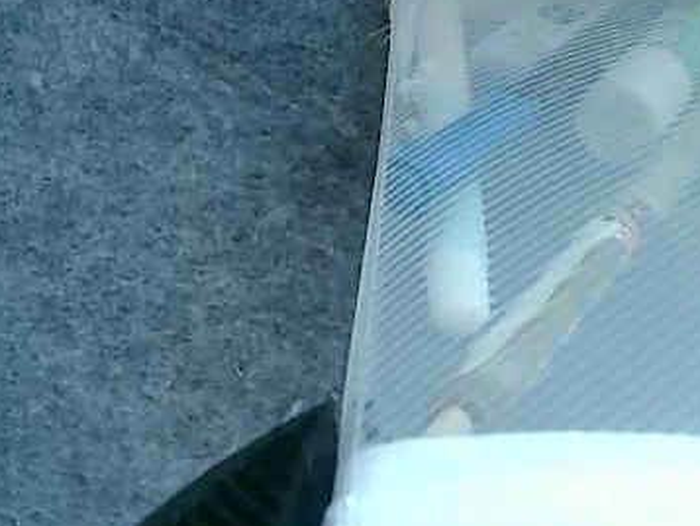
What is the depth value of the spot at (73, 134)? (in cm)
approximately 26.6 cm
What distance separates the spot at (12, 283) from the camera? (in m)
approximately 0.267 m
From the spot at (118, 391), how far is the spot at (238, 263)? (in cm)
approximately 5.3 cm
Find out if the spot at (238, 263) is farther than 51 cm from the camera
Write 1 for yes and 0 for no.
0
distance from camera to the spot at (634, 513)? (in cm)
approximately 9.2 cm
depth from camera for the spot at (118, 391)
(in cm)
approximately 26.8 cm
